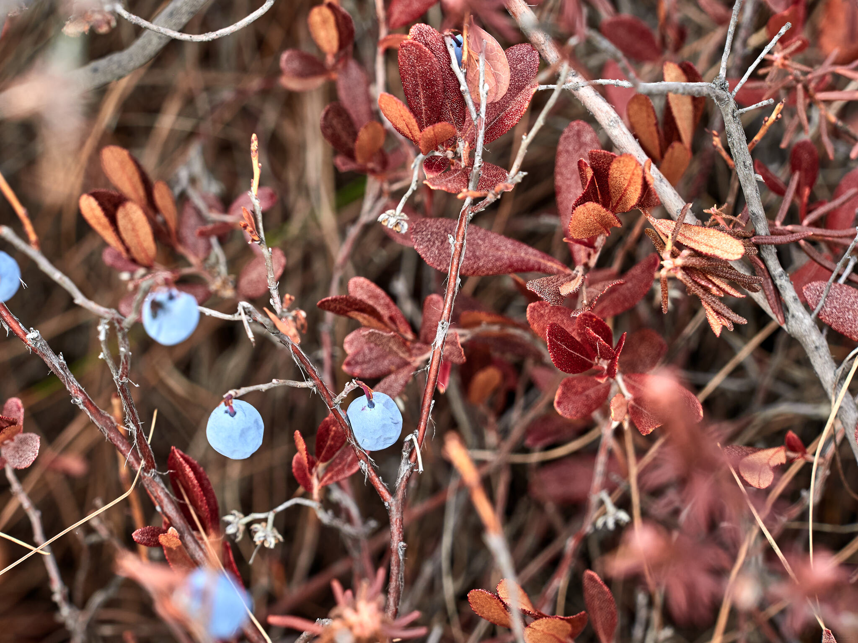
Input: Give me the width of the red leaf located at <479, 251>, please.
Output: About 0.7 cm.
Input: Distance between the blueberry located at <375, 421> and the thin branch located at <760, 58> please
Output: About 7.2 cm.
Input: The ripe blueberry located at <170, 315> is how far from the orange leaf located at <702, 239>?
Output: About 8.1 cm.
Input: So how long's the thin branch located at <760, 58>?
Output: About 1.2 cm.
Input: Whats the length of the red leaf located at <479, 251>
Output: About 2.4 cm.
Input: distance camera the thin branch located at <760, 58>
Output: About 12.4 cm.
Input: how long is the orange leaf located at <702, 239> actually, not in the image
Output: About 1.4 cm.
